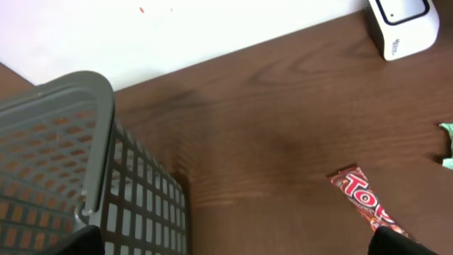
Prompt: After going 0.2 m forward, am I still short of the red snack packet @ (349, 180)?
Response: Yes

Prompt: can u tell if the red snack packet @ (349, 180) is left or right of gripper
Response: Right

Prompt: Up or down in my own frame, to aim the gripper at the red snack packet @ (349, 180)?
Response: Down

